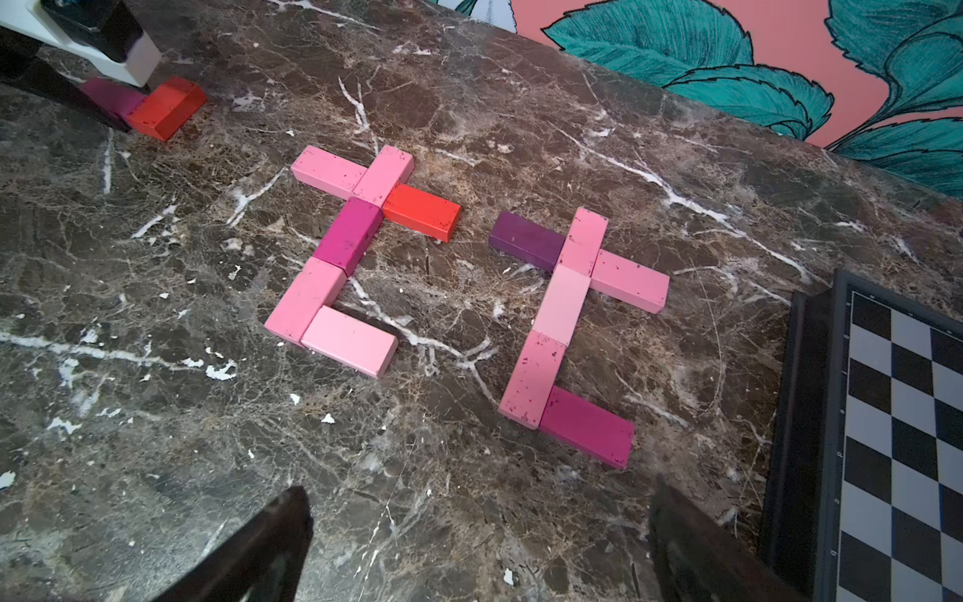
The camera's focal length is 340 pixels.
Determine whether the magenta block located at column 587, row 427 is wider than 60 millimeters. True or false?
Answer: False
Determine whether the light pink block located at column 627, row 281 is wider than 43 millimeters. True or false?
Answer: False
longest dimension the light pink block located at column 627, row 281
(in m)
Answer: 0.060 meters
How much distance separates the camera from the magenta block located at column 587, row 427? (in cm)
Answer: 22.9 centimeters
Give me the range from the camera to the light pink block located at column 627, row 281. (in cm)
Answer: 27.4 centimeters
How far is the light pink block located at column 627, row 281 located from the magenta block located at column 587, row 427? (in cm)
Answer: 11.6 centimeters
